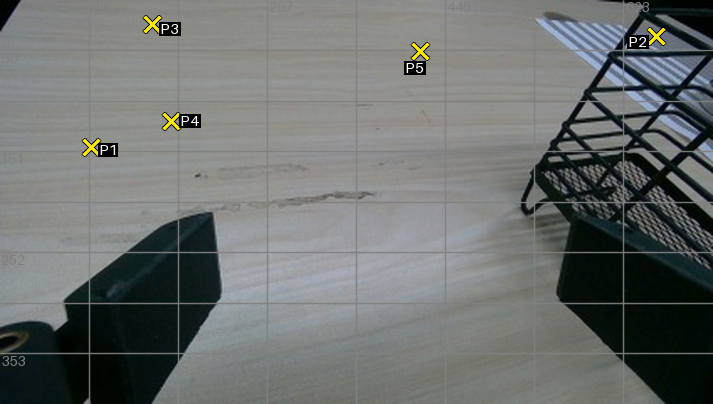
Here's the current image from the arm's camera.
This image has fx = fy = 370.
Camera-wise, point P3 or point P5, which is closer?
point P3

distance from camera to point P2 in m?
0.478

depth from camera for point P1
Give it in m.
0.194

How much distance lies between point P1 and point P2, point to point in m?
0.636

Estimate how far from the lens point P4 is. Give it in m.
0.217

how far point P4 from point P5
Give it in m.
0.224

